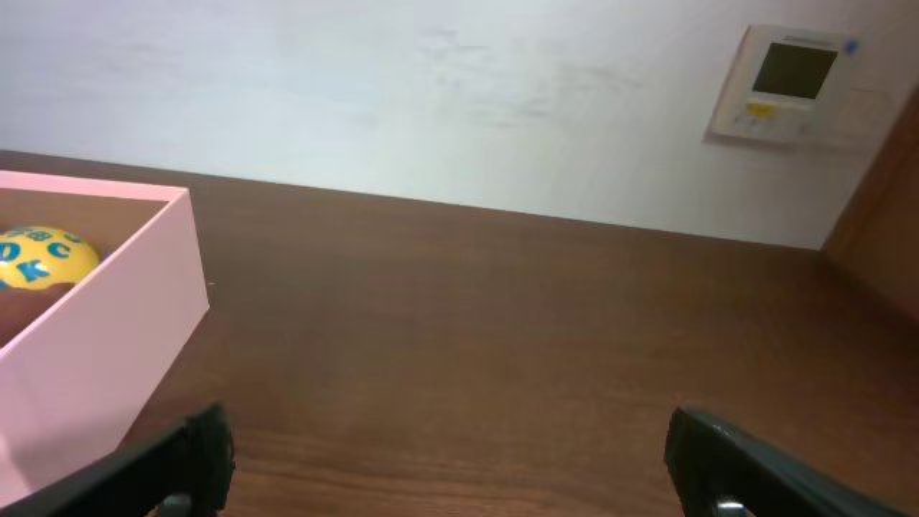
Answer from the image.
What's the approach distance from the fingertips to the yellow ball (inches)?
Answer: Approximately 7.4 inches.
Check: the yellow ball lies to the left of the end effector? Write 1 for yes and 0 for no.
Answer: 1
